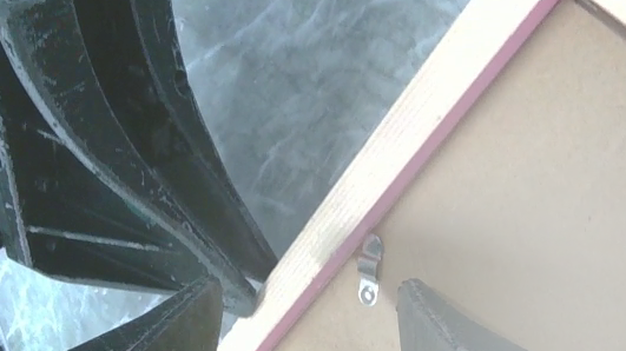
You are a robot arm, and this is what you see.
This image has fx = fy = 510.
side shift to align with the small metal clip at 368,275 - right 1.8 cm
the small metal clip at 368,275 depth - 16.6 cm
